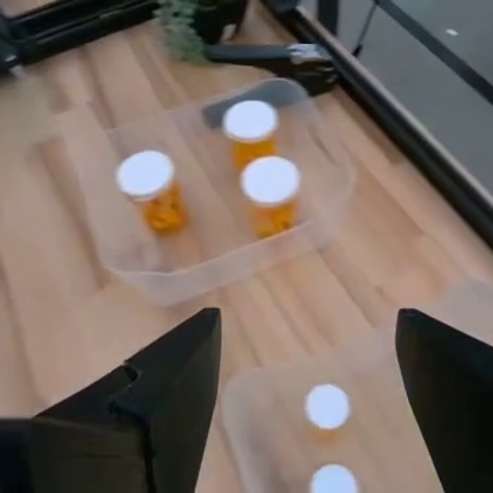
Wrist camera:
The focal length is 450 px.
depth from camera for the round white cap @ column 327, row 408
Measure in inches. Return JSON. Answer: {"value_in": 11}
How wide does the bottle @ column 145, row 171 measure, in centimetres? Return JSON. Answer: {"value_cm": 4}
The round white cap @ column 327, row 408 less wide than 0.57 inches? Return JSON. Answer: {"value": false}
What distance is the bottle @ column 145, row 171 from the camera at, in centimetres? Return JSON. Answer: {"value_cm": 36}
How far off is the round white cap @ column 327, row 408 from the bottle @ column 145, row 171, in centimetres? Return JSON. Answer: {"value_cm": 23}
